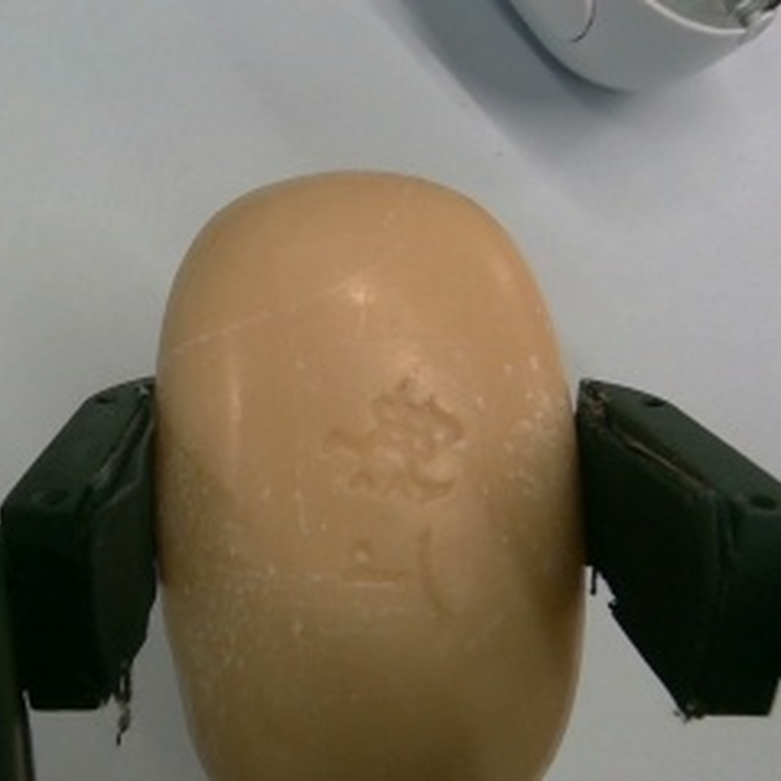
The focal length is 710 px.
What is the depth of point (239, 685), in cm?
7.9
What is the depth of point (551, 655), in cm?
8.3
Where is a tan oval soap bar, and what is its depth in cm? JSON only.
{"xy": [372, 493], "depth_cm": 7.8}
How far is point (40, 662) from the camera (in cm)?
7.1
